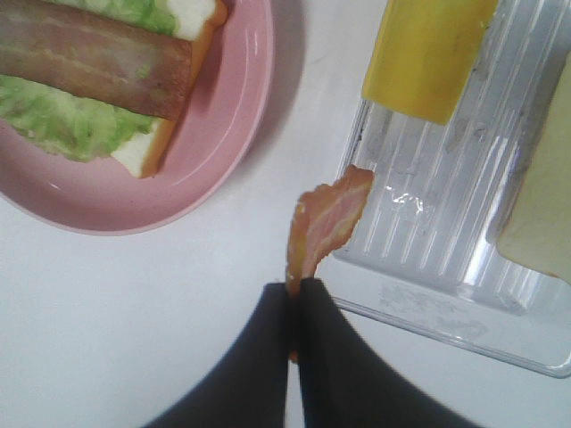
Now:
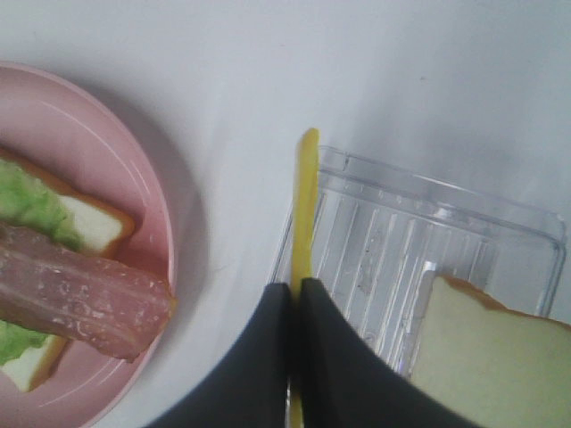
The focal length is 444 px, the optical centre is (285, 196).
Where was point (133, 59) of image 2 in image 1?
out of view
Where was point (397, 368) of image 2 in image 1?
[513, 162]
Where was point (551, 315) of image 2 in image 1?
out of view
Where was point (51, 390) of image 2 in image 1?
[160, 183]
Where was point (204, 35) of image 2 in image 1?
out of view
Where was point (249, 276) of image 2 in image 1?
[349, 67]
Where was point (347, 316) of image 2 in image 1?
[458, 107]
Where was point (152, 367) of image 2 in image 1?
[252, 164]
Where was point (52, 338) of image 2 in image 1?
[157, 123]
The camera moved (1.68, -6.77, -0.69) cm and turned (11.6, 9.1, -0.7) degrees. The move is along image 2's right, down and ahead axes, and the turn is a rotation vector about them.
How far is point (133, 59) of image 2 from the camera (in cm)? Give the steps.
Match in image 1: out of view, so can't triangulate
Depth ≈ 26.2 cm
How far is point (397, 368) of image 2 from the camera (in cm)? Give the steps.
Match in image 1: (513, 162)
Lens distortion: small
Without the rotation = (513, 162) rotated by (-11.6, -9.1, 0.7) degrees = (431, 254)
Disparity in y = 254 - 368 = -114 px
Pixels from centre = 254 - 196 = 58 px
Depth = (focal length * move down - pixels from centre * move ahead) / disparity = (444 * (-6.77) - 58 * (-0.69)) / (-114) = (-3005.88 - (-40.02)) / (-114) = -2965.86 / (-114) = 26.0 cm
